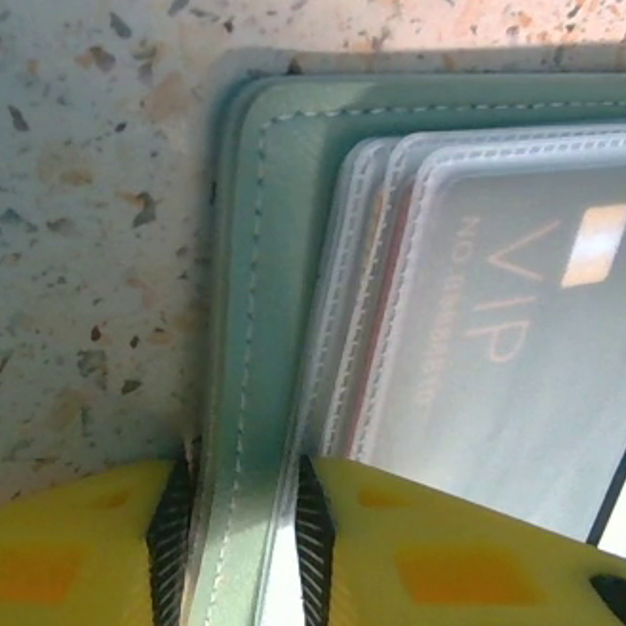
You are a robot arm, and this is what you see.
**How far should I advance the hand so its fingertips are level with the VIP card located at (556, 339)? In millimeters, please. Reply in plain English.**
Looking down the gripper's axis, the fingertips are behind the VIP card located at (556, 339) by 21 mm.

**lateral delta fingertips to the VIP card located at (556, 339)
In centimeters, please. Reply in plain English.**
For the fingers to line up with the VIP card located at (556, 339), the hand should shift 4.5 cm right.

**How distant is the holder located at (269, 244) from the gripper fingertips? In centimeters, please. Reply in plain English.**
The gap between the jaw tips and the holder located at (269, 244) is about 3.5 cm.

